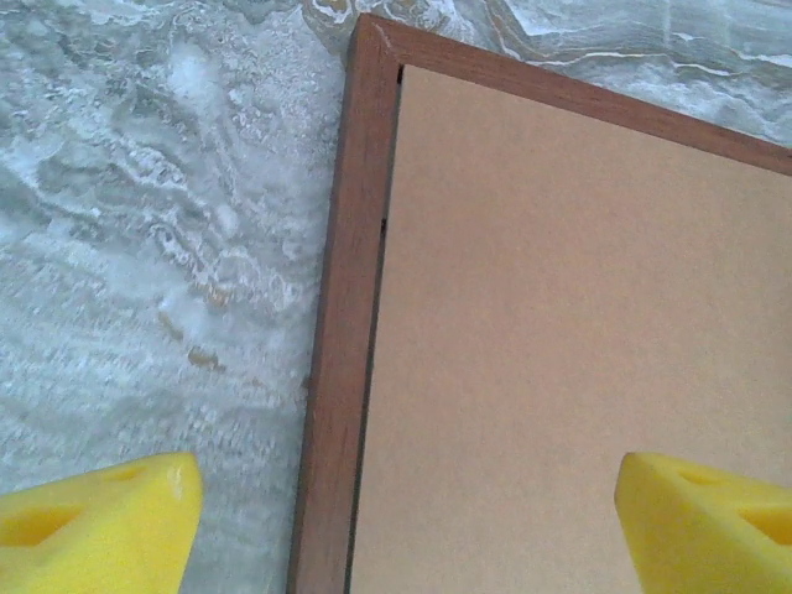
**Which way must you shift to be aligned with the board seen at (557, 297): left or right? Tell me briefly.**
It's right for the board seen at (557, 297).

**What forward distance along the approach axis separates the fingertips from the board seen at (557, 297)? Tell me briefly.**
About 97 mm, forward only.

